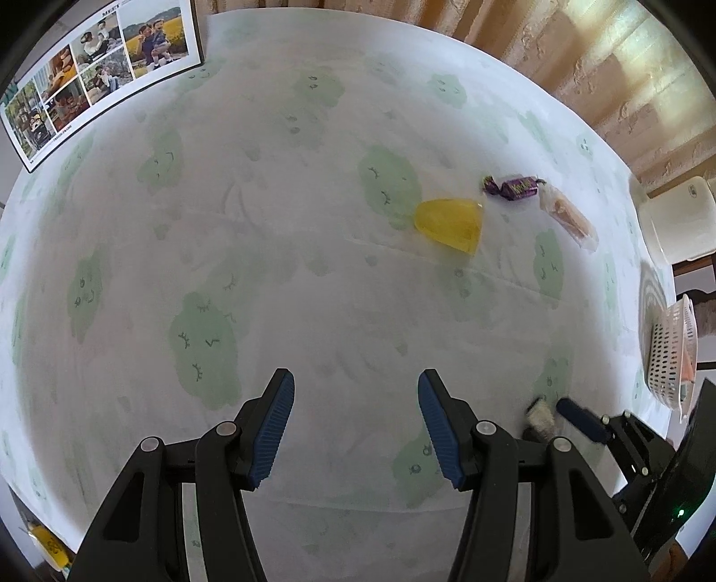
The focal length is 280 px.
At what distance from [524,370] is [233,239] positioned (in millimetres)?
224

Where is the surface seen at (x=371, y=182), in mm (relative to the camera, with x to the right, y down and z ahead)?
(10, -85, 179)

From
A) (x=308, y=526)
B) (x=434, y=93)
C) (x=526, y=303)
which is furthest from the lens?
(x=434, y=93)

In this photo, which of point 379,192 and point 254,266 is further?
point 379,192

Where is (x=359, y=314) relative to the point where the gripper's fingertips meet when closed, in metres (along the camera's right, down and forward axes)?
(0.002, -0.029, 0.032)

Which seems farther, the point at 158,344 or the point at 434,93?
the point at 434,93

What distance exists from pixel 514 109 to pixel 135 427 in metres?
0.474

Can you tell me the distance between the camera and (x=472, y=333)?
0.173 meters

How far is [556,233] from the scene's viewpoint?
205mm

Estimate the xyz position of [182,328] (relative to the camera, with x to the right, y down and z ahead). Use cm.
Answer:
(-10.6, 1.5, 14.3)

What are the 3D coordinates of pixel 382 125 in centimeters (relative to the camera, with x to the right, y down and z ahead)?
(2.1, -14.5, 19.0)

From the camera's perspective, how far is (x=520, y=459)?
2.43 inches

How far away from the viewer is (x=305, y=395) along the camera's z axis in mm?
150

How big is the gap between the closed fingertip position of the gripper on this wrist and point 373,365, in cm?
3.1

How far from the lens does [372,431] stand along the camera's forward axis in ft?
0.501

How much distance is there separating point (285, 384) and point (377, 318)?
3.05 inches

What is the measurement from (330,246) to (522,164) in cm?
21.1

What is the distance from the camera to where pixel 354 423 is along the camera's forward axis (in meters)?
0.152

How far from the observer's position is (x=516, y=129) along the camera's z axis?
0.221 m

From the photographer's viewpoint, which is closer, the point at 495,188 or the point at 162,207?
the point at 162,207

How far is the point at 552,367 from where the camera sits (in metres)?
0.181

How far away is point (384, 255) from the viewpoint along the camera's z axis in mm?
171

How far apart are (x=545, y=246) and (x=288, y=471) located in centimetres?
26.3

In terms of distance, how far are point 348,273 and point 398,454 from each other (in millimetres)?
117

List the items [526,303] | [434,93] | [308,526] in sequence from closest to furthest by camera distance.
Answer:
1. [308,526]
2. [526,303]
3. [434,93]

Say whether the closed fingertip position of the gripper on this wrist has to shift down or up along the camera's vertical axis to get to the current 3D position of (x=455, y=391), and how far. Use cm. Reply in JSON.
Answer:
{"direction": "down", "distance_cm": 2.2}

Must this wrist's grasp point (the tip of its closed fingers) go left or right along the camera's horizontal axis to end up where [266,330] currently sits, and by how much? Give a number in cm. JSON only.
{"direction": "left", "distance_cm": 5.2}
